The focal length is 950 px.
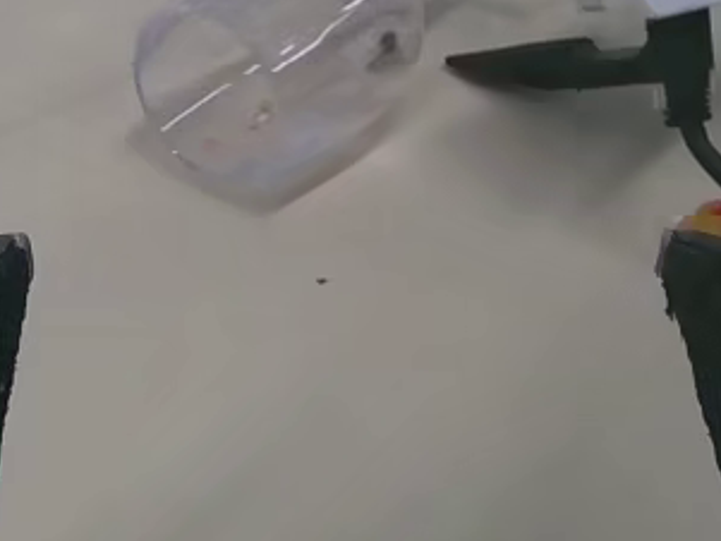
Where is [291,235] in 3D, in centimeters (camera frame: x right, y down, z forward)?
(-2.1, -1.1, 27.9)

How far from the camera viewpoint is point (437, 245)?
0.28m

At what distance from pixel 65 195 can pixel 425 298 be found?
0.364ft

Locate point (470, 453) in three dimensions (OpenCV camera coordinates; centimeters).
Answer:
(2.5, 4.2, 22.9)

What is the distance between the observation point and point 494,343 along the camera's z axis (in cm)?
25.7

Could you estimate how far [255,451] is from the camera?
0.22 meters

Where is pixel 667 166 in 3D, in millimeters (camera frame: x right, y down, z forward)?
(101, -35, 323)

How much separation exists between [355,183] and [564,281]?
0.07 m

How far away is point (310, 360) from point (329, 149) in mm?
90

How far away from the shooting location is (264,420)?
9.00 inches

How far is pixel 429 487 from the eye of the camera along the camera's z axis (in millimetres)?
221

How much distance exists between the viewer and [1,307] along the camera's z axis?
9.2cm

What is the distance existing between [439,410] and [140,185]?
0.12 metres

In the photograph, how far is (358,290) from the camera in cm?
26.6

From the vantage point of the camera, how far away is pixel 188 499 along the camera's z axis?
0.689 feet

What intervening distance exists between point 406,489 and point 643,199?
13.8 centimetres

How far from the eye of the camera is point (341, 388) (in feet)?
0.78
